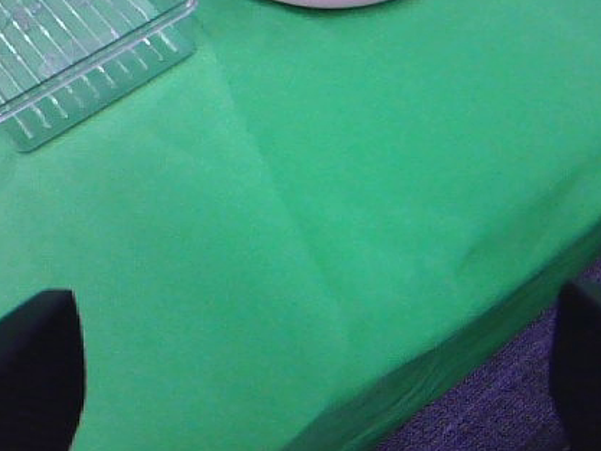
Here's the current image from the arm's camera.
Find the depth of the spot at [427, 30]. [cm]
44.1

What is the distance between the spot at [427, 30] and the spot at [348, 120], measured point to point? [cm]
8.5

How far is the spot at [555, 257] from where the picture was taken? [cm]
39.9

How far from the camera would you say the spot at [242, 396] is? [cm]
35.1

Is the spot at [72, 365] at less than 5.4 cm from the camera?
No

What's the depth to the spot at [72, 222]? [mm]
389

